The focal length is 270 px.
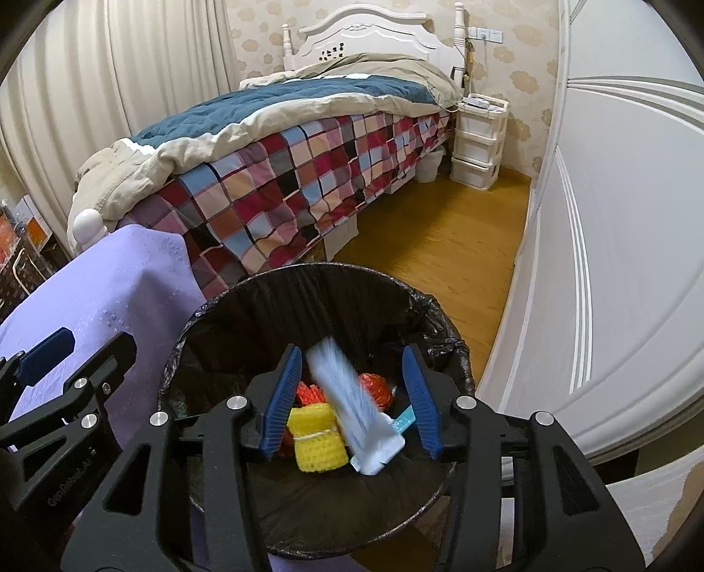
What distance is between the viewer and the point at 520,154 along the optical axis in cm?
143.1

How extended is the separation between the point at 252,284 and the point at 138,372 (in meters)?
0.151

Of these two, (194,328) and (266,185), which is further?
(266,185)

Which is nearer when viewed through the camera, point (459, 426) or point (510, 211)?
point (459, 426)

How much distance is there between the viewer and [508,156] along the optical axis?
4.894 feet

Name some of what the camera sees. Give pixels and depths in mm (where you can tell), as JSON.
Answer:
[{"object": "black plastic bag", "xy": [308, 282], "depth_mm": 285}, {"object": "band", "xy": [315, 435]}, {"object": "white panelled wardrobe doors", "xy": [616, 264]}, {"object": "flat white-and-pale-blue wrapper", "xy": [348, 396]}]

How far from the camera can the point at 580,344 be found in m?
0.193

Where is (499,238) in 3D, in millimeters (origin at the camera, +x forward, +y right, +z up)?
(1159, 703, 217)

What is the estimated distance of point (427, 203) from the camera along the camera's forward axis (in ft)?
4.518

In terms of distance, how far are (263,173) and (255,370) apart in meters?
0.442

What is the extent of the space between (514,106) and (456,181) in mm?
701

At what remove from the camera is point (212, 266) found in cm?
52.1

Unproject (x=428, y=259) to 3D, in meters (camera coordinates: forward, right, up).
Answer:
(1.087, 0.310, 0.101)

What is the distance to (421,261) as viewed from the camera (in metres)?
1.085

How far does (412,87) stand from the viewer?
3.045 feet

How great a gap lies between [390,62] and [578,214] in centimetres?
148.9

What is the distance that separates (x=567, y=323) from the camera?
0.819 feet

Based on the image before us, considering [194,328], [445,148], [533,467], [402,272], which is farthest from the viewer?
[445,148]
